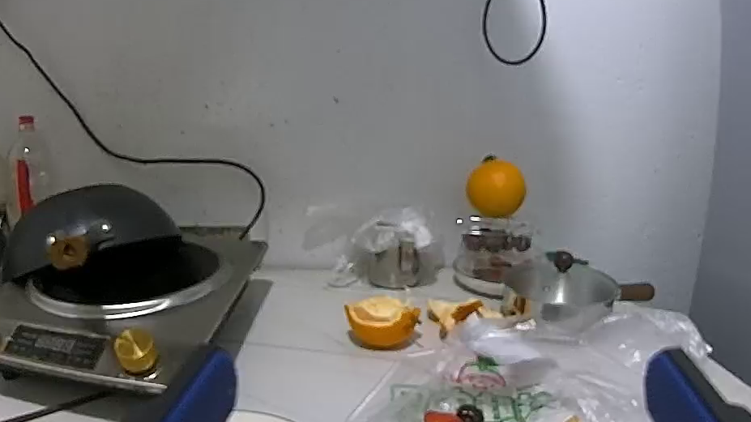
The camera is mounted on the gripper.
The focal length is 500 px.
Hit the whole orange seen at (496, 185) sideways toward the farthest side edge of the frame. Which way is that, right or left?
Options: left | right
left
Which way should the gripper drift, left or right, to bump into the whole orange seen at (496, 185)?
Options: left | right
right
